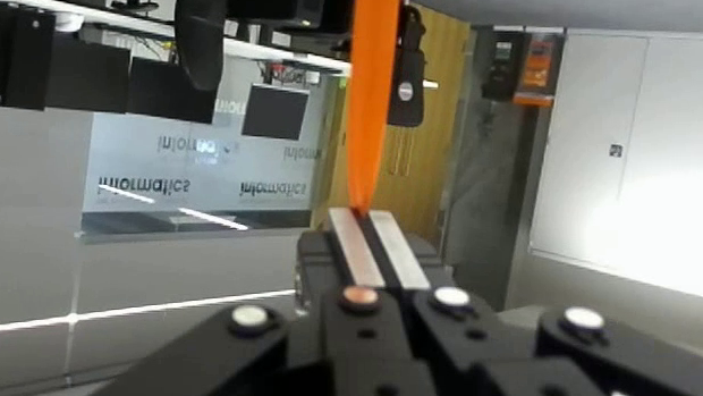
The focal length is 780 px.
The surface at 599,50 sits 663 cm from the camera.
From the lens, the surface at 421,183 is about 674 cm away.
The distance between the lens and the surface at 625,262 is 646 cm.
